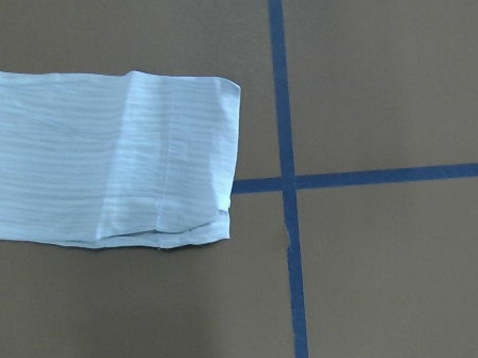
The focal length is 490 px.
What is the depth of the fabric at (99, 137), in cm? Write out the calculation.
Real span ≈ 12.2 cm
Endpoints: (95, 247), (102, 76)
Apparent span = √((102 − 95)² + (247 − 76)²) = 171 px
Depth = focal length × real span / apparent span = 490 × 12.2 / 171 = 35.0 cm
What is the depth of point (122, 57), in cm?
35.1
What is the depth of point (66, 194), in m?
0.347
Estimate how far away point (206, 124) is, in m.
0.352
